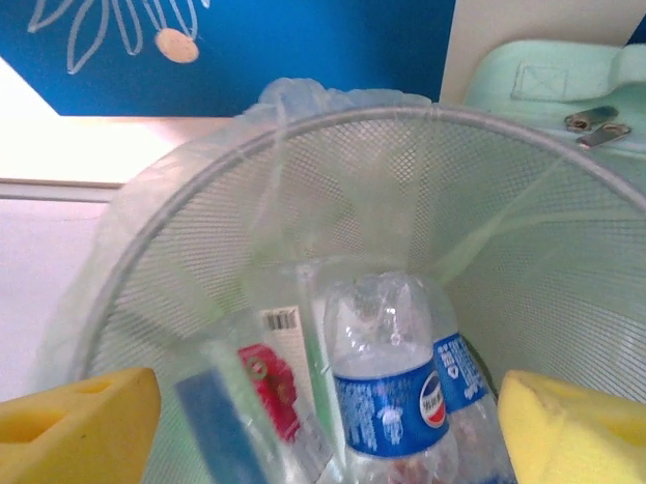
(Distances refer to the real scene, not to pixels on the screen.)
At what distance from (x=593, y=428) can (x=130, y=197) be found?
18.4 cm

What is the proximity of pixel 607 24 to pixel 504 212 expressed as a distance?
177mm

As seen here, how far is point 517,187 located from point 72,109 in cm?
46.5

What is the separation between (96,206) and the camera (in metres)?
0.561

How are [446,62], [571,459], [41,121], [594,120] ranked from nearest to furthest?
[571,459], [594,120], [446,62], [41,121]

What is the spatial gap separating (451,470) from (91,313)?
19.1cm

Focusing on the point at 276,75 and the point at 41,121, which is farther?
the point at 41,121

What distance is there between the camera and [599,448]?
0.201ft

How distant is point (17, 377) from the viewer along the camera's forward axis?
46.6 cm

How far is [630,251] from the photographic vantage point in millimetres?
180

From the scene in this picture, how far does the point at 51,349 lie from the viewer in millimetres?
162

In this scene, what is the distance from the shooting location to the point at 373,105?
199mm

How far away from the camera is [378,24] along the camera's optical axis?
303 mm

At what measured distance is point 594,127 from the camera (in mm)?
246

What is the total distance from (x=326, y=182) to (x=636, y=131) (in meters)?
0.191

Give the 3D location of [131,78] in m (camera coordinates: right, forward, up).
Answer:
(-0.186, 0.393, 0.159)

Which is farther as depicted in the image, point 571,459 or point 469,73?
point 469,73

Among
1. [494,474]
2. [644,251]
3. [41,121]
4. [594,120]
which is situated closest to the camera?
[644,251]

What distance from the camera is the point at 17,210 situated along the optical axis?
0.579 m

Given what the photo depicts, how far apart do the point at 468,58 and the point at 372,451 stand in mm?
289

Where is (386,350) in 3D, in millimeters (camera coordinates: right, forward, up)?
(33, 211, -57)

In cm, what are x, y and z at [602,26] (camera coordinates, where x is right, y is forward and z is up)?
(19.4, 28.0, 15.0)
